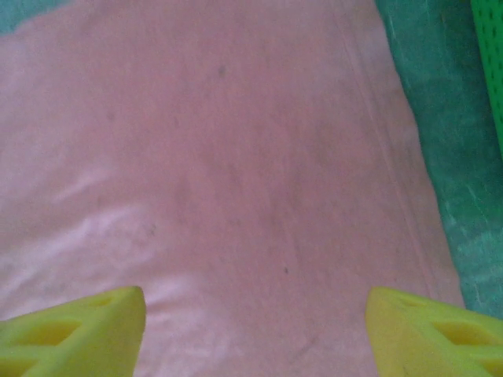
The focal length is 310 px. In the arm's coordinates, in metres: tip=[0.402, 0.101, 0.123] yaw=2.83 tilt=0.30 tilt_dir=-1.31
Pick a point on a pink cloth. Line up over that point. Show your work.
Pink cloth: at (214, 155)
Spot straight below the gripper: (283, 209)
Offset right in the picture ≈ -0.044 m
Offset up in the picture ≈ 0.034 m
Picture right, in the arm's axes = (cos(yaw), sin(yaw)) = (cos(2.83), sin(2.83)) = (-0.952, 0.307)
Picture up, in the arm's axes = (-sin(yaw), cos(yaw)) = (-0.307, -0.952)
Move = offset right * picture right + offset up * picture up = -0.044 * (-0.952, 0.307) + 0.034 * (-0.307, -0.952) = (0.031, -0.046) m
Goal = tip + move = (0.402, 0.101) + (0.031, -0.046) = (0.433, 0.055) m
Distance to move = sqrt(0.031^2 + (-0.046)^2) = 0.055 m
Already lined up (within 0.02 m)? 0.055 >= 0.02, so no
